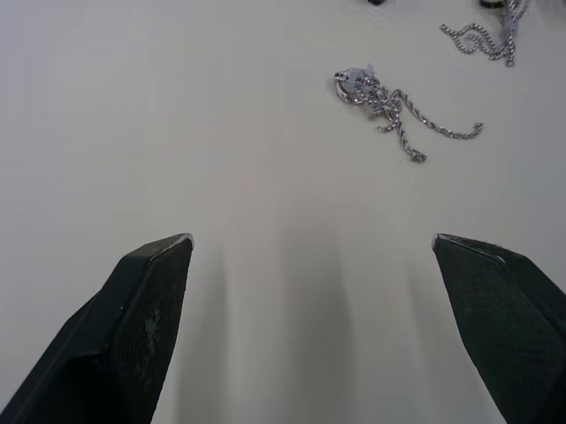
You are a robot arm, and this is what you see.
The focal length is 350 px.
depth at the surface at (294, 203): 15.3 cm
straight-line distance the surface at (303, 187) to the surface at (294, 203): 0.9 cm
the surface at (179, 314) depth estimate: 9.0 cm
